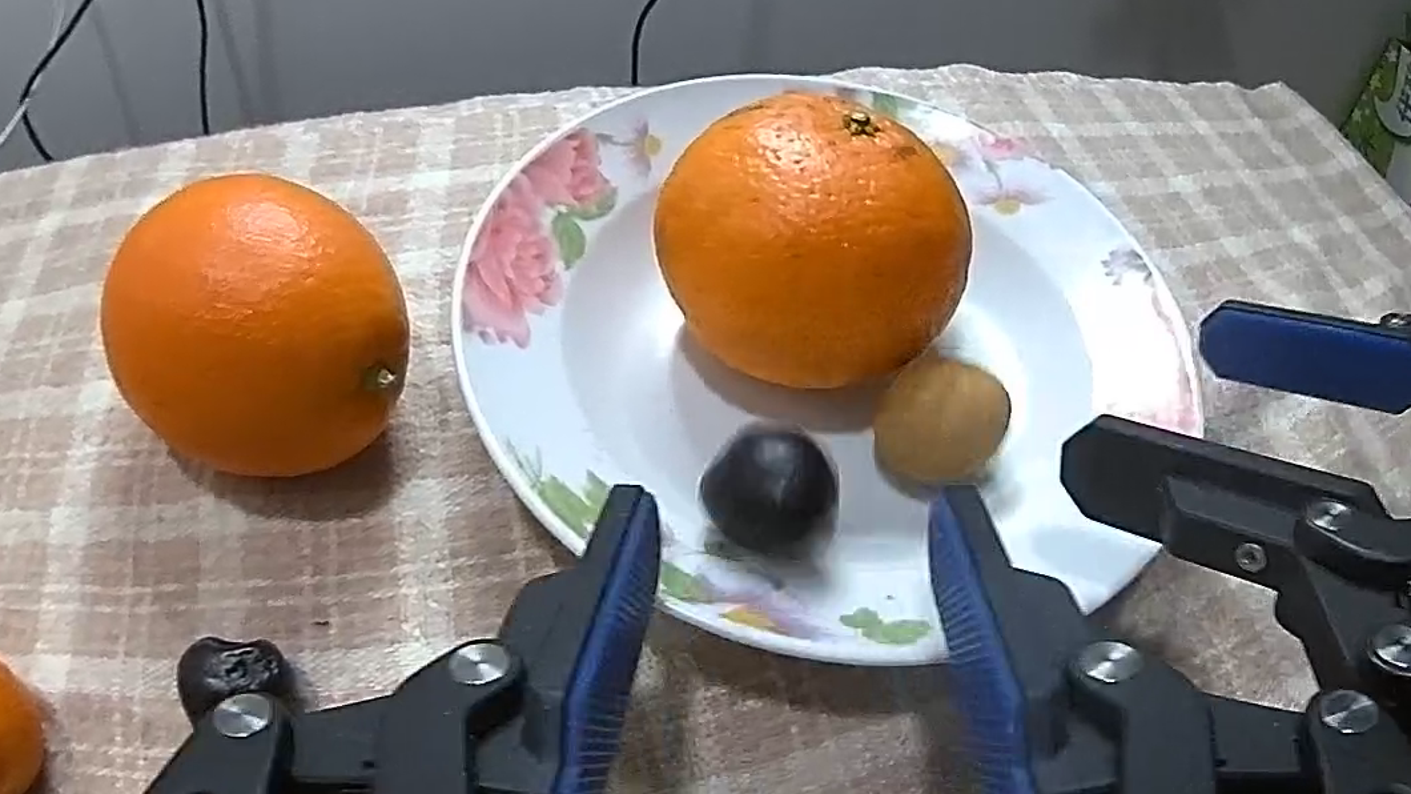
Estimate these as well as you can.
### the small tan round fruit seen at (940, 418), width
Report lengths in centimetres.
Maybe 2.8 cm.

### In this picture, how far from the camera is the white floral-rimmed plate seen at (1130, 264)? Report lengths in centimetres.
Somewhere near 21.4 cm.

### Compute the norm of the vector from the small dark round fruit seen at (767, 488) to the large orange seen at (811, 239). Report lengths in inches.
Somewhere around 2.0 in.

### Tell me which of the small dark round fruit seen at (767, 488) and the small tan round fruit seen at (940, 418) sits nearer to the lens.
That would be the small dark round fruit.

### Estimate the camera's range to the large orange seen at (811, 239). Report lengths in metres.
Estimated at 0.163 m.

